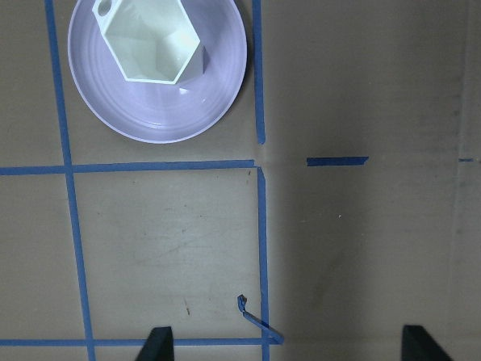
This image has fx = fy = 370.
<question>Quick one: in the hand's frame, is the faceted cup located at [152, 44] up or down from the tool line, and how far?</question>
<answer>Go 200 millimetres up.</answer>
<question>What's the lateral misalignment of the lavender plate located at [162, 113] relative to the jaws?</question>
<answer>Approximately 129 millimetres to the left.</answer>
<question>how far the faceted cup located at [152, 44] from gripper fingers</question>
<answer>375 millimetres.</answer>
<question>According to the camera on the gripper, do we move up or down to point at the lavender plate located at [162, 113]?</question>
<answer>Up, in the camera frame.</answer>
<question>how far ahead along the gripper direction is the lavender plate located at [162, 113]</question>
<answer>Still 296 millimetres.</answer>
